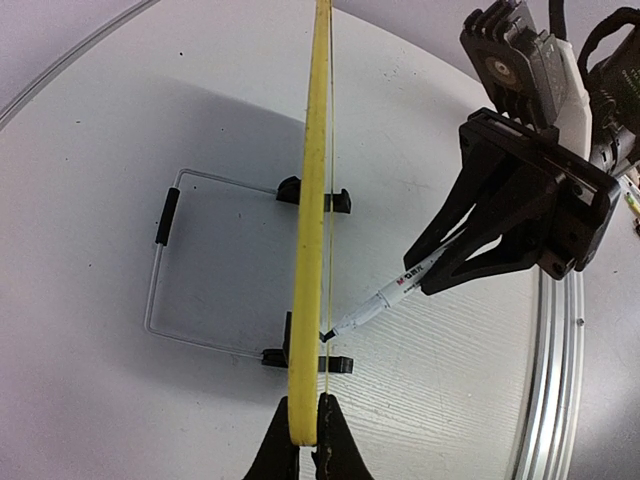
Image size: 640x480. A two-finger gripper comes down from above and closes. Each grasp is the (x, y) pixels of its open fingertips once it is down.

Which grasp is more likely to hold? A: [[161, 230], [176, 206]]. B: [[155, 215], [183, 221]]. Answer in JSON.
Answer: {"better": "B", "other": "too_narrow"}

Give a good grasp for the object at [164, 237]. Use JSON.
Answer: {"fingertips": [[152, 215], [186, 219]]}

